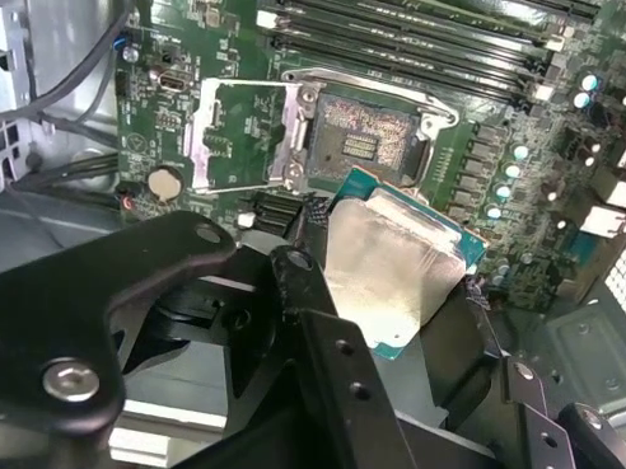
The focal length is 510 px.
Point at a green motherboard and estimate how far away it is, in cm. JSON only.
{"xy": [536, 71], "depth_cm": 26.6}
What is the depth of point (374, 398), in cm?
7.9
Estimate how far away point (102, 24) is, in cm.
27.8
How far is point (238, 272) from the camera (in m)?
0.107
